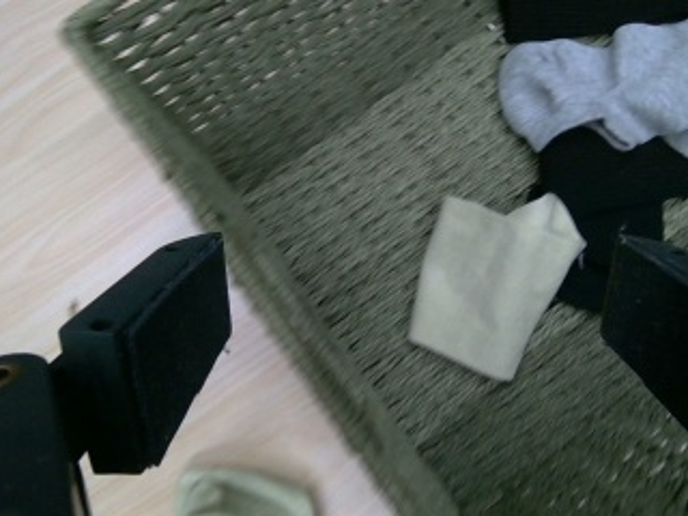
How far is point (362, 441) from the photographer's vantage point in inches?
5.62

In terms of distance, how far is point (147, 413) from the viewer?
73mm

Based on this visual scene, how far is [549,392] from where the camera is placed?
0.791ft

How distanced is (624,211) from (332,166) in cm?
16.4

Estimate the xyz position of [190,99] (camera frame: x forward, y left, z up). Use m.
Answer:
(0.235, 0.075, 0.077)

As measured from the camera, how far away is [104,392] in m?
0.07

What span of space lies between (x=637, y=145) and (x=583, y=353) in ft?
0.39

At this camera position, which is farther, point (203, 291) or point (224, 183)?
point (224, 183)

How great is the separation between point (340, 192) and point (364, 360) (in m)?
0.10

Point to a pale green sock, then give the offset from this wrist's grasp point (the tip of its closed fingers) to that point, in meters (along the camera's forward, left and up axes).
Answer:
(493, 282), offset (0.120, -0.056, -0.010)

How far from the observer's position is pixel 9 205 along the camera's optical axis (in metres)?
0.30

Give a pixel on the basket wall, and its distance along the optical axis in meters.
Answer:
(254,259), 0.169 meters

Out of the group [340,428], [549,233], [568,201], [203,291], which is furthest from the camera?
[568,201]

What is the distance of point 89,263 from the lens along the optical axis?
0.937ft

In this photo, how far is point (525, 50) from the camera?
0.838ft

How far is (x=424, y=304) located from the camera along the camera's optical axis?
243 millimetres

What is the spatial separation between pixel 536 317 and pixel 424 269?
0.06 meters

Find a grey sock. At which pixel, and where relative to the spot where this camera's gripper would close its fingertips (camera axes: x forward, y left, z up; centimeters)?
[684,97], offset (11.9, -16.0, 8.7)

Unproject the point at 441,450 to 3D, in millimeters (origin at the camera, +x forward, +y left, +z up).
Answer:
(242, -52, -102)

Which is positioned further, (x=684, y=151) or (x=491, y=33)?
(x=491, y=33)
